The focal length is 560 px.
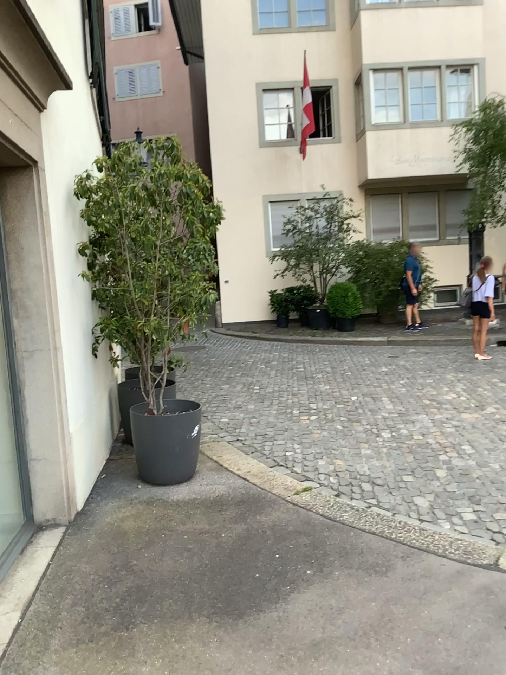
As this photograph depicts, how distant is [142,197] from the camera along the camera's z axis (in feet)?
13.6

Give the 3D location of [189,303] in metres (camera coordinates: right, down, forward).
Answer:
(-0.49, -0.25, 4.30)

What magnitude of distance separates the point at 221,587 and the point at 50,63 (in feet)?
9.99

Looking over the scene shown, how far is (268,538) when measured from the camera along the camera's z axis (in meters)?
3.20

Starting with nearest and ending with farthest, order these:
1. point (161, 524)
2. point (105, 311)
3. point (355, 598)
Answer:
point (355, 598) → point (161, 524) → point (105, 311)

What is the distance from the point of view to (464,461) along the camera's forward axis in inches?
171

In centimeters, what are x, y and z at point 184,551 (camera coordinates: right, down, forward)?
(-38, 117, 305)

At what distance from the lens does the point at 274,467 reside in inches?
174

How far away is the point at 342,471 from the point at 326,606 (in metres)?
1.81

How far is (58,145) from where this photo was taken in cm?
373

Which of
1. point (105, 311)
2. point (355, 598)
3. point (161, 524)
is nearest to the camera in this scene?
point (355, 598)

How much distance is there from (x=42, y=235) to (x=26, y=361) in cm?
76

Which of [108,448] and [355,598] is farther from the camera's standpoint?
[108,448]

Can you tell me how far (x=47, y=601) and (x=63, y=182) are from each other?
2.66 meters

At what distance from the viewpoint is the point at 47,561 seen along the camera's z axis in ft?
9.66

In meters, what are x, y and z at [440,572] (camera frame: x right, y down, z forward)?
(0.93, 1.18, 2.79)

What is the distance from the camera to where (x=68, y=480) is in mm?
3486

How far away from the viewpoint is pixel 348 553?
2998 mm

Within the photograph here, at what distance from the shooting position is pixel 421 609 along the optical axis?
247 centimetres

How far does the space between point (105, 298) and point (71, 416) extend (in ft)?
4.64

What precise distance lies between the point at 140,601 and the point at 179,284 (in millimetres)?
2268

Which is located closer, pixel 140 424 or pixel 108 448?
pixel 140 424
